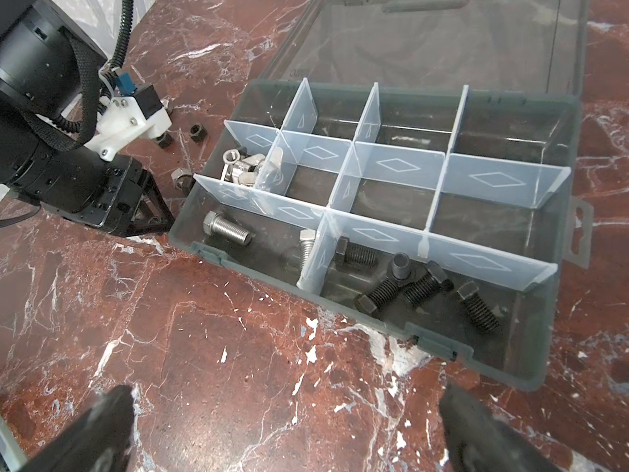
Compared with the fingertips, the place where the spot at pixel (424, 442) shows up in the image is lower.
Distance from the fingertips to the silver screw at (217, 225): 0.245 m.
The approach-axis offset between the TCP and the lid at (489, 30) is 0.318 m.
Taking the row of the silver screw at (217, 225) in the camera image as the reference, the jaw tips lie below it.
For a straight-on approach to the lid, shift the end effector 0.225 m right and 0.110 m up.
